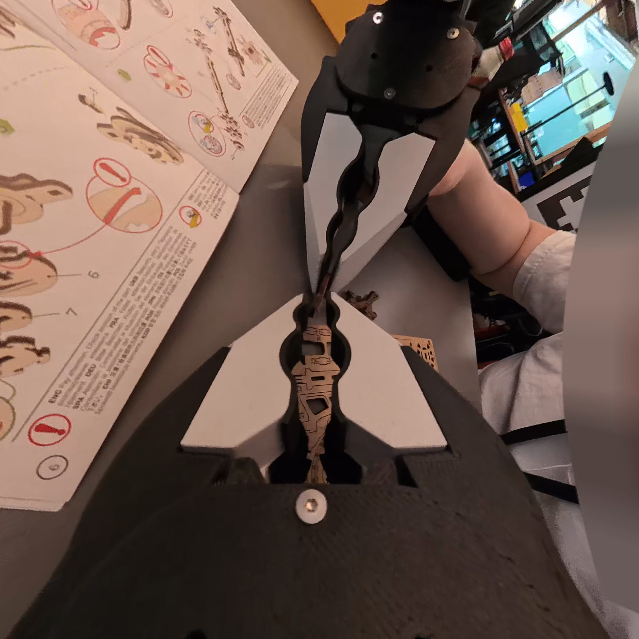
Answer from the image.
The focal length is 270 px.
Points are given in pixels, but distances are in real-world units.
- How far is point (79,186) from point (152,34)?
- 0.116 m
- What distance separates point (65,277) from the camera?
- 0.083 m
- Is point (115,150) less than 0.06 m out from the lens? (yes/no)
- no
- Relative to the camera, is point (152,34) nearer than point (79,186)? (yes/no)
- no
- Does the gap between the lens and point (268,517) exceed 0.03 m? (yes/no)
- yes
- need distance point (562,498) to point (510,383)
- 0.128 m
- Can you see whether point (562,498) or point (510,383) is farther from the camera?
- point (510,383)
